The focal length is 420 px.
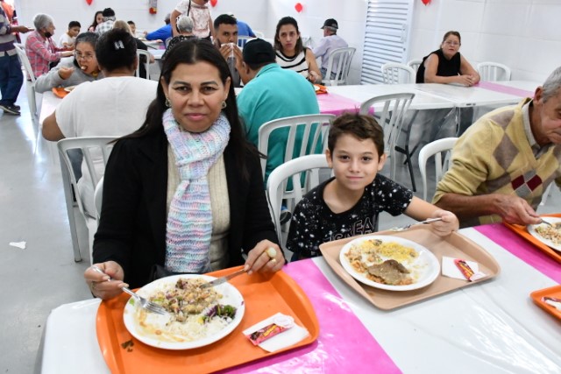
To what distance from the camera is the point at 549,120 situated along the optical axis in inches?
55.8

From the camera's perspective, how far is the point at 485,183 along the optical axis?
164 cm

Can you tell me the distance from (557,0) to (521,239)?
3.83m

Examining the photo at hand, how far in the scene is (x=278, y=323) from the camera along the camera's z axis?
928 mm

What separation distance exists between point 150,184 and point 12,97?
229 inches

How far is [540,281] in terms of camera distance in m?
1.14

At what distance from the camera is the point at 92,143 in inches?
74.7

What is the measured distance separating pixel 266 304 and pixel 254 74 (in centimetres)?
195

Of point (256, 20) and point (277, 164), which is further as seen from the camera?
point (256, 20)

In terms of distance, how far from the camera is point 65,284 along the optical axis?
2.36 m

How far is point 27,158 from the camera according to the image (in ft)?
13.8

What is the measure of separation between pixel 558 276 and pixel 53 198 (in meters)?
3.39

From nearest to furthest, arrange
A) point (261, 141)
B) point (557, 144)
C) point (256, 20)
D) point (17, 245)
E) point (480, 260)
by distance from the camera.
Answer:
point (480, 260) → point (557, 144) → point (261, 141) → point (17, 245) → point (256, 20)

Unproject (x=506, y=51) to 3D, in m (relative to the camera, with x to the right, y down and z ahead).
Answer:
(2.49, -1.50, 4.67)

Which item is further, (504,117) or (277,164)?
(277,164)

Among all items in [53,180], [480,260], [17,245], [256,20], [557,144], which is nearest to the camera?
[480,260]

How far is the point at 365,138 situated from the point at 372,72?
5.25 m

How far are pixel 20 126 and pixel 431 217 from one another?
5434mm

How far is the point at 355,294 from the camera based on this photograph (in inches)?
41.5

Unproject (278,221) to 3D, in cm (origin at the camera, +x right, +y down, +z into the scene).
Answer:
(-1, 13, 163)

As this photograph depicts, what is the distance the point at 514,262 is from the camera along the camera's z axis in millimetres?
1228

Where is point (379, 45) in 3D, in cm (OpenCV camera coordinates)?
(141, -202, 602)

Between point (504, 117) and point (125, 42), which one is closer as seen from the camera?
point (504, 117)
